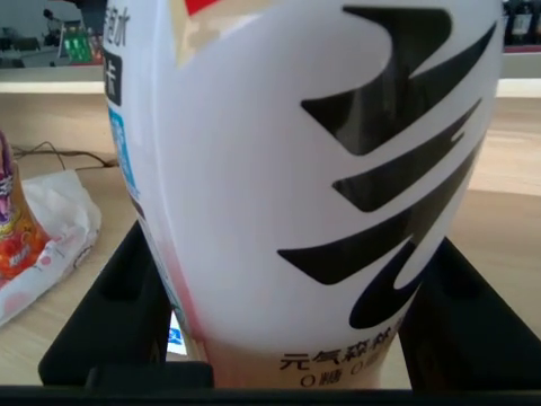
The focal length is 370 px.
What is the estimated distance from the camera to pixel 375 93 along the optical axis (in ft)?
0.175

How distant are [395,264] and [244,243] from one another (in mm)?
30

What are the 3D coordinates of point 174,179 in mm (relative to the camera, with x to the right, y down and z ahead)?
(-16, -4, 58)

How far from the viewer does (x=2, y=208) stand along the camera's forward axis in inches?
15.34

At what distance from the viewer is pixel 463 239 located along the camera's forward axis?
424mm

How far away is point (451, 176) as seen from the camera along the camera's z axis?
66 mm

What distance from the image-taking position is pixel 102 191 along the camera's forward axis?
605mm

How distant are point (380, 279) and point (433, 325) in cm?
2.1

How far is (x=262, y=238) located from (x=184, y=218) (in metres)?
0.014

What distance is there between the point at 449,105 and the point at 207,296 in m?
0.053

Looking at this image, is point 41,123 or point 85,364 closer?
point 85,364

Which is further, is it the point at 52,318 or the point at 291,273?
the point at 52,318

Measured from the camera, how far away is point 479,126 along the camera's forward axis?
6.5 centimetres

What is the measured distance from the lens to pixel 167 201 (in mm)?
61

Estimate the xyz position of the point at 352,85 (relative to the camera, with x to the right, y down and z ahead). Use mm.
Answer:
(11, -16, 52)

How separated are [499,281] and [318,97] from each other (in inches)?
15.49

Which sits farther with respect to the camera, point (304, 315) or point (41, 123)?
point (41, 123)

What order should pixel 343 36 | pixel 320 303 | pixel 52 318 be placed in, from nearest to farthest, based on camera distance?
1. pixel 343 36
2. pixel 320 303
3. pixel 52 318

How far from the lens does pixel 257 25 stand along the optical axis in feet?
0.154

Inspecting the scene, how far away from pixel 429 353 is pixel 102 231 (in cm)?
49.7

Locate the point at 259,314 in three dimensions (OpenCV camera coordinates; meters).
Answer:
(-0.002, 0.021, 0.071)

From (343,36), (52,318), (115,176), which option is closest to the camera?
(343,36)

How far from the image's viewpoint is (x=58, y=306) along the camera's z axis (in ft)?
1.252
